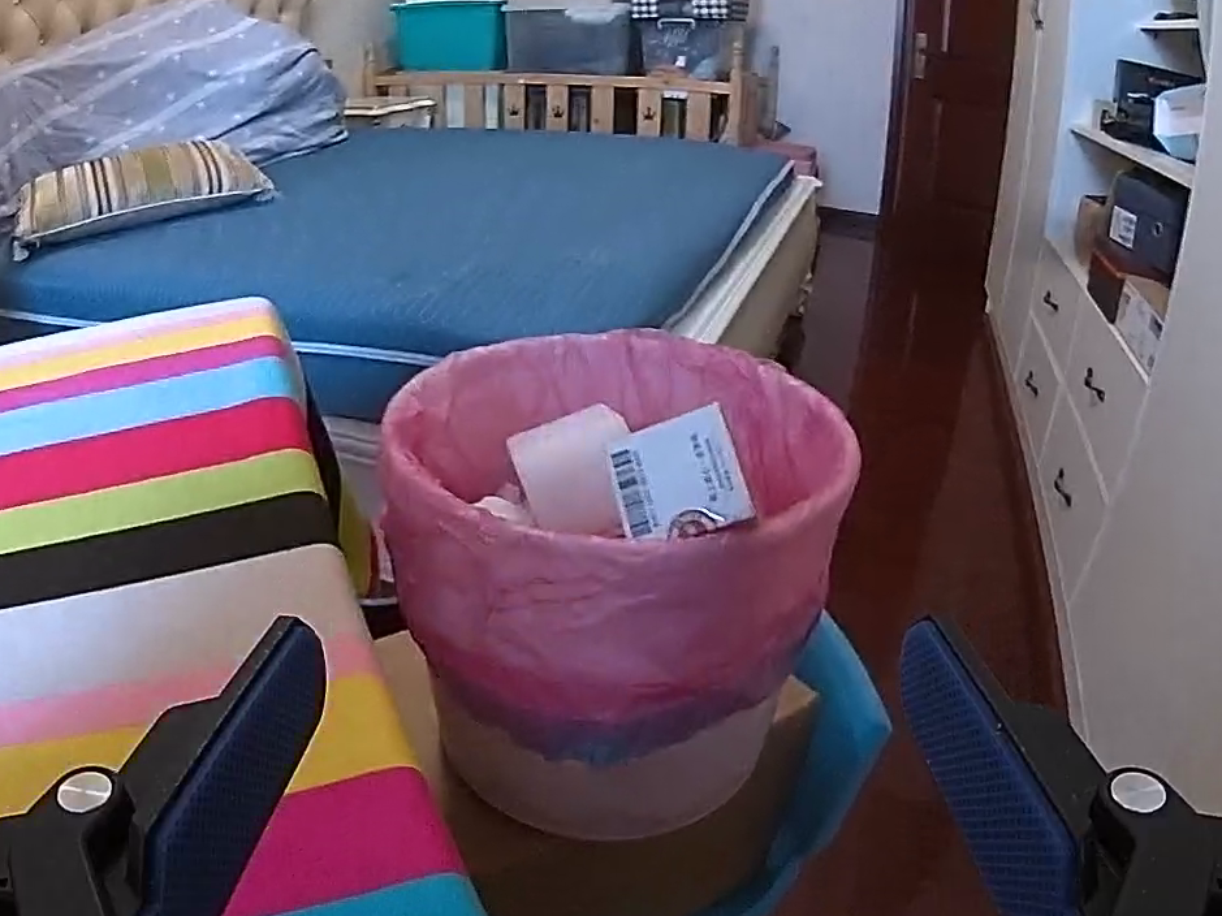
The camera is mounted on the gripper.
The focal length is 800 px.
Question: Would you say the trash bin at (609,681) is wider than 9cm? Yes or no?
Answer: yes

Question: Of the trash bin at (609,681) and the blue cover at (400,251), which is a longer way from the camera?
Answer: the blue cover

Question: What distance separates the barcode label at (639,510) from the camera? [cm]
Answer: 31.0cm

